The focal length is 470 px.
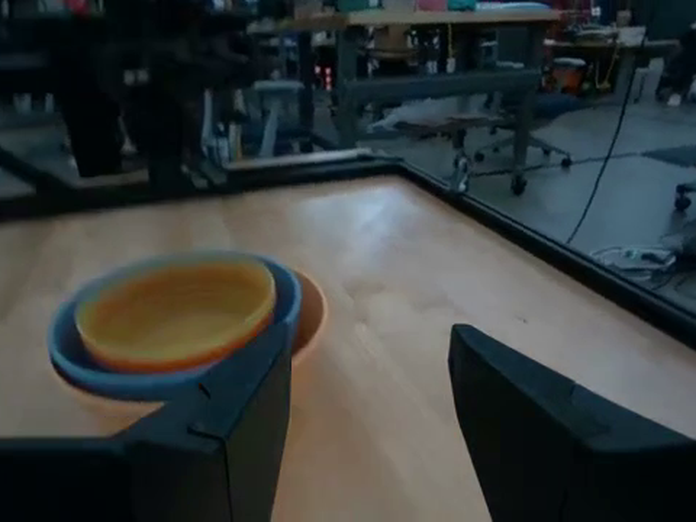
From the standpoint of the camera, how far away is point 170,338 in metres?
0.312

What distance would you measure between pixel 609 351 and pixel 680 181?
10.726 feet

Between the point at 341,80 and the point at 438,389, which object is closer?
the point at 438,389

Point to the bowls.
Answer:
(173,315)

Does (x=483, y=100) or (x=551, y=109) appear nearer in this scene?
(x=483, y=100)

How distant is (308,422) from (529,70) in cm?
287.8

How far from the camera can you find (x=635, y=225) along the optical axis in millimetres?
2434

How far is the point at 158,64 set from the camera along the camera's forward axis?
48.8cm

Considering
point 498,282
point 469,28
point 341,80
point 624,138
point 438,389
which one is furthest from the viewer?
point 624,138

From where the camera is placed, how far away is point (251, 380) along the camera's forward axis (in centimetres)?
7.5

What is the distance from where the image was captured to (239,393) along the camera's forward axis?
0.070 meters

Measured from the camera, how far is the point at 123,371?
9.14 inches

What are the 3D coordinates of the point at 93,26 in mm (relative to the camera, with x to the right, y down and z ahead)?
(-450, -414, 797)

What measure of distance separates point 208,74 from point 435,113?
2.535 m

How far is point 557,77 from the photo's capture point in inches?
147.62

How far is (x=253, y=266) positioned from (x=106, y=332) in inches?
3.99

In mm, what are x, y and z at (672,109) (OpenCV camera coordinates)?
(3100, -1455, 4682)

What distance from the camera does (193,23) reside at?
0.528 meters
